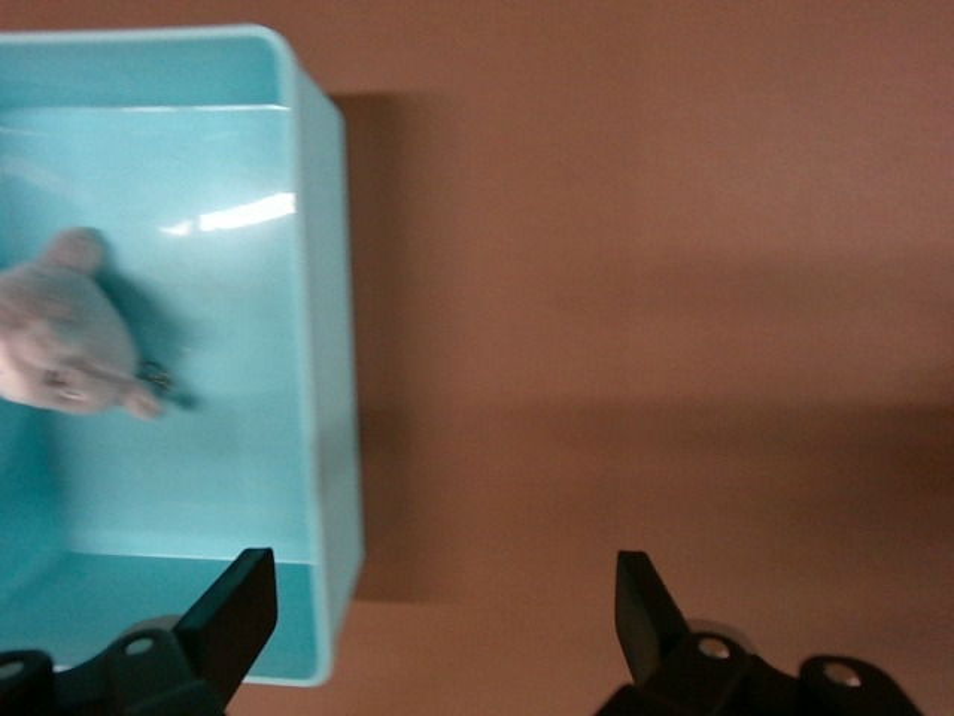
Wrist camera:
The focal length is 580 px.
(1) How would the fingertips need to move, in inches along the camera axes x right, y down, z forward, to reach the plush toy? Give x, y, z.
Solution: (-8.0, -2.7, 5.2)
